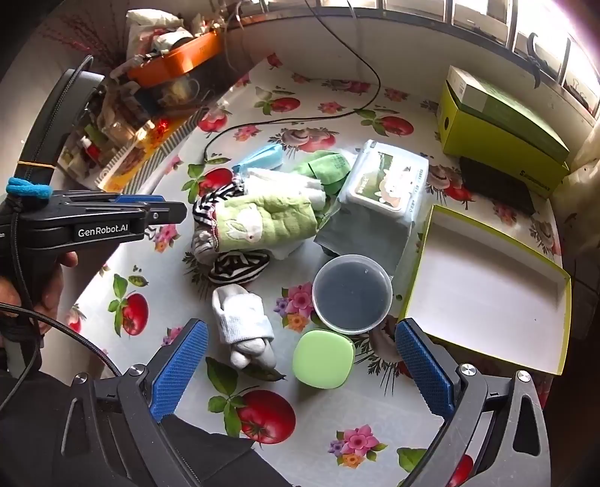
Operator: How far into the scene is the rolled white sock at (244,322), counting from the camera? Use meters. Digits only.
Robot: 0.214
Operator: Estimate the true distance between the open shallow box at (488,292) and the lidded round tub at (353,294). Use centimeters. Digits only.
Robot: 19.1
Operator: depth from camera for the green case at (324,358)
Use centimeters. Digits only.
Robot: 17.1
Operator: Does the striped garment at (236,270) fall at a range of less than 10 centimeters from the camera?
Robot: No.
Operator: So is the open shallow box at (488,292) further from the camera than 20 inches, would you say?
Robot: No.
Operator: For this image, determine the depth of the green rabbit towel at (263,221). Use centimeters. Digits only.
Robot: 23.3
